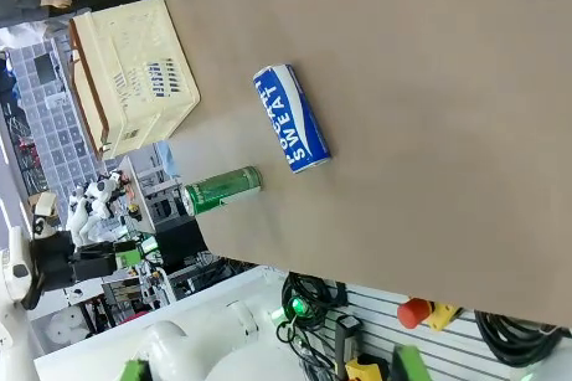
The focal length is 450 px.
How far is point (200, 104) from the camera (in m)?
0.862
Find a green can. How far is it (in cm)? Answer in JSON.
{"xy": [220, 190], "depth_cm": 71.8}
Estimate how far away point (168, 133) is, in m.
1.053
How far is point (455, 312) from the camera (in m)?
0.548
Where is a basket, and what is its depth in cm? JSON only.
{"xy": [134, 88], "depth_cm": 79.4}
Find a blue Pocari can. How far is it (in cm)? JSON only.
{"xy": [289, 109], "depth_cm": 50.9}
